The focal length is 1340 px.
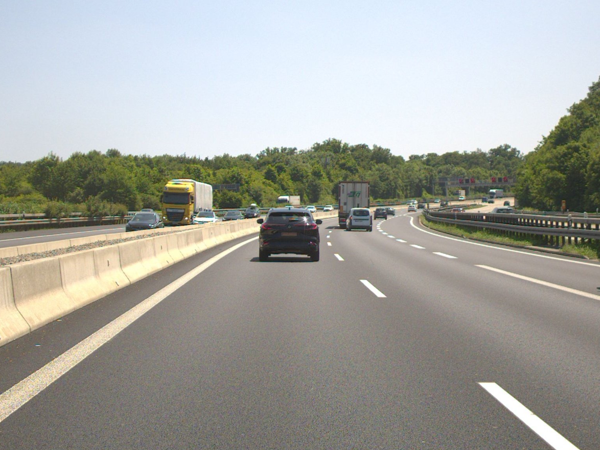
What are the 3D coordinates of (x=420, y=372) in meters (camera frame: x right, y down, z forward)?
(1.14, 1.39, 12.78)

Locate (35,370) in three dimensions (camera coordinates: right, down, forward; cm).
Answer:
(-252, 138, 1277)

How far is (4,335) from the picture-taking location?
47.1ft

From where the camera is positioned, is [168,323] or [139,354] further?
[168,323]

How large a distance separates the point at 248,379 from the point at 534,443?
3.91 meters

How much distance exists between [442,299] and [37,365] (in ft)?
37.2

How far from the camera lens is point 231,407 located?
1046cm

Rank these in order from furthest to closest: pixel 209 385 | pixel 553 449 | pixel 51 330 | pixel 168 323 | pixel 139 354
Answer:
pixel 168 323
pixel 51 330
pixel 139 354
pixel 209 385
pixel 553 449

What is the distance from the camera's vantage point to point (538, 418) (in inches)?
393

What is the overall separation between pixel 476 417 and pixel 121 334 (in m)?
7.22

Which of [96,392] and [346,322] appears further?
[346,322]

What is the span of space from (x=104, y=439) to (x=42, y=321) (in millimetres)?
7744

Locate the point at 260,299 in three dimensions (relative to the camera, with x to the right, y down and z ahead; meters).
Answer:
(-0.68, 1.26, 22.81)

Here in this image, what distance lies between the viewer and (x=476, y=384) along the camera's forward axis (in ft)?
39.2

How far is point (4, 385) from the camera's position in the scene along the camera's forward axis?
1164cm

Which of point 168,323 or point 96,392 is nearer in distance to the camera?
point 96,392

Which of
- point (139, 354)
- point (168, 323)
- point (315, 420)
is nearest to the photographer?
point (315, 420)

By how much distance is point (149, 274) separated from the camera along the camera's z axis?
28.6 meters

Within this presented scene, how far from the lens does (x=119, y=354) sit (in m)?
14.2

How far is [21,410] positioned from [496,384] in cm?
428

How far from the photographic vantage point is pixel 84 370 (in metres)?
12.8

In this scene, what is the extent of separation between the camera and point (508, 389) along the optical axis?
11.6 metres

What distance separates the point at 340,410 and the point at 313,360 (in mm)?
3375
